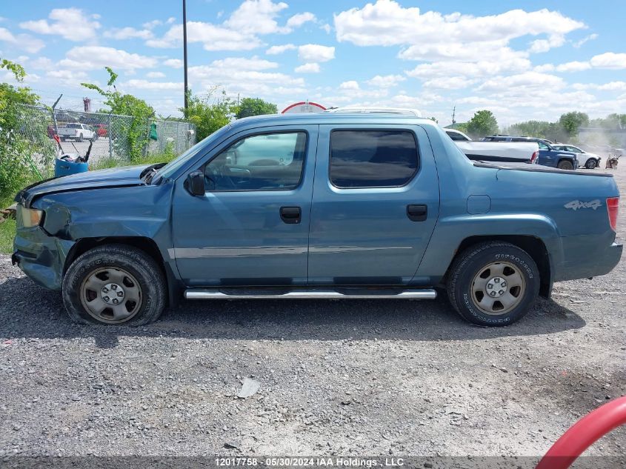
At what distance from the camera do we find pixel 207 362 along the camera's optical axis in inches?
151

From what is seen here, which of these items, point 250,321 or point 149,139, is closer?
point 250,321

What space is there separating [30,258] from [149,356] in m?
1.55

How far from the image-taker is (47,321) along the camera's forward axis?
451 centimetres

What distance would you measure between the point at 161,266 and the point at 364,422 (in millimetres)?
2320

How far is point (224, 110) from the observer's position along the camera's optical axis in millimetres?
26984

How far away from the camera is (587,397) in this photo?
347cm

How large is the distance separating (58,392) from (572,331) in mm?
4201

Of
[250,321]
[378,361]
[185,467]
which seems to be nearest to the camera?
[185,467]

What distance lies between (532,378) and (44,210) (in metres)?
4.11

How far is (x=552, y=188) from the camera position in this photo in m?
4.44

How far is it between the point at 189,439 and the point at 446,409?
1.60 metres

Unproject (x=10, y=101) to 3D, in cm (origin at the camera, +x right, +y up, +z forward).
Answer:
(-526, 231, 890)

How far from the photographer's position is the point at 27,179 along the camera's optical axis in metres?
9.38

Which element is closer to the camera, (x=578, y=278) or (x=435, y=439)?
(x=435, y=439)

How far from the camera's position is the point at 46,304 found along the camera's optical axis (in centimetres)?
489

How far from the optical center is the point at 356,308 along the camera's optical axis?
5023 mm

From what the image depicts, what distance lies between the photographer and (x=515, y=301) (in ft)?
15.0

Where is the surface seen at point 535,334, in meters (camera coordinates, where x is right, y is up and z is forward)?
(1.96, -0.88, 4.51)

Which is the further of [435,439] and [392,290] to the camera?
[392,290]

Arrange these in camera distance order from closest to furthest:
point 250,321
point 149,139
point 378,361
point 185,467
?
1. point 185,467
2. point 378,361
3. point 250,321
4. point 149,139

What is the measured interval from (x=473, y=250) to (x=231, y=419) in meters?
2.55

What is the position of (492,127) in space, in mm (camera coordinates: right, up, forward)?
(23592, 14038, 67312)
